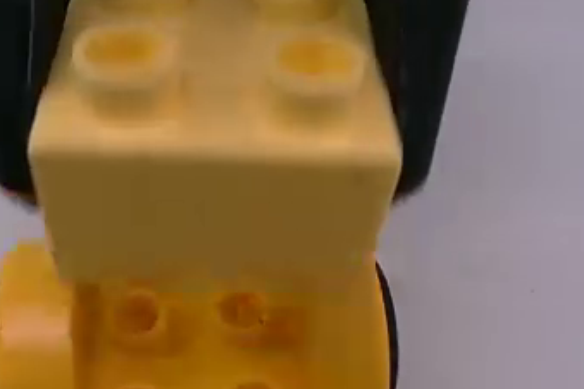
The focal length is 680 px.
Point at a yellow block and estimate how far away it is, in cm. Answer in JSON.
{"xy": [216, 135], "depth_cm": 6.1}
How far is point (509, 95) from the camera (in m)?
0.166
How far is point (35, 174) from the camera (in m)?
0.063
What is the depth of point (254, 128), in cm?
6.1
